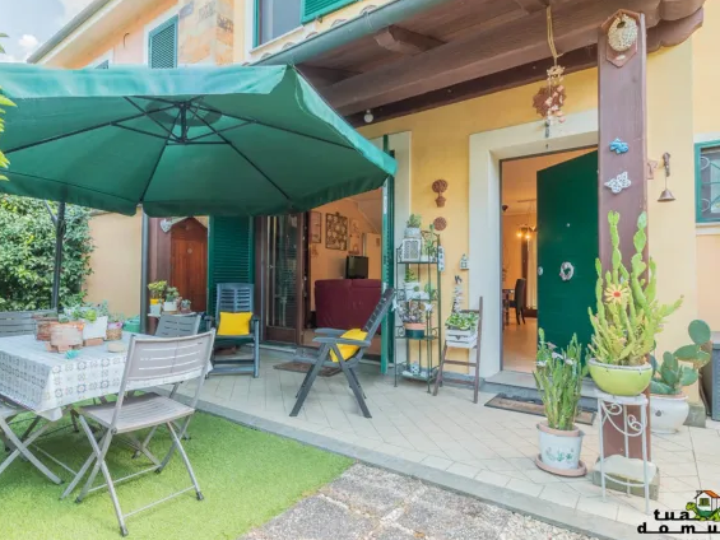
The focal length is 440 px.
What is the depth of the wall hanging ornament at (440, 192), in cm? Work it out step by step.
Edge pixels: (439, 178), (439, 207)
True span ≈ 30.1 cm
Span in the image = 207 - 178 = 29 px
Distance = focal length · true span / span in the image = 440 · 30.1 / 29 = 456.7 cm
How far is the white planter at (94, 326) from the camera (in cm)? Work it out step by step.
Edge pixels: (83, 327), (107, 327)
True span ≈ 14.2 cm
Span in the image = 107 - 83 = 24 px
Distance = focal length · true span / span in the image = 440 · 14.2 / 24 = 260.3 cm
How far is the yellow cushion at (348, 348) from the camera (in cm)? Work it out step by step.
Edge pixels: (360, 328), (334, 362)
True span ≈ 35.4 cm
Span in the image = √((360 - 334)² + (362 - 328)²) = 43 px
Distance = focal length · true span / span in the image = 440 · 35.4 / 43 = 362.2 cm
